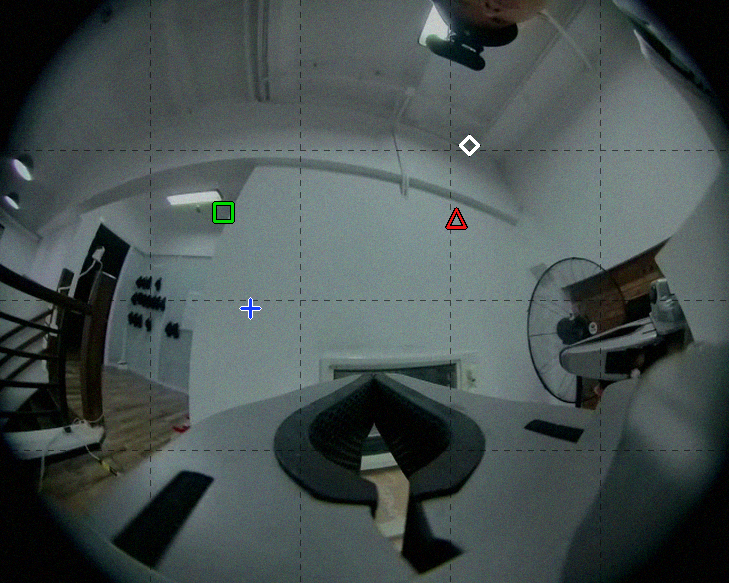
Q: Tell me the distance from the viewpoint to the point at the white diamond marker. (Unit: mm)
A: 1503
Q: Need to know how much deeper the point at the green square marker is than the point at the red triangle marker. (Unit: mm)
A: 972
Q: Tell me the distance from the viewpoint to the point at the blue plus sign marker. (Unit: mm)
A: 643
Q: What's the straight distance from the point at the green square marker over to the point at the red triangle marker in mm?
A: 3103
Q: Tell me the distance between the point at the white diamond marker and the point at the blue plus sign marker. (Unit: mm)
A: 2626
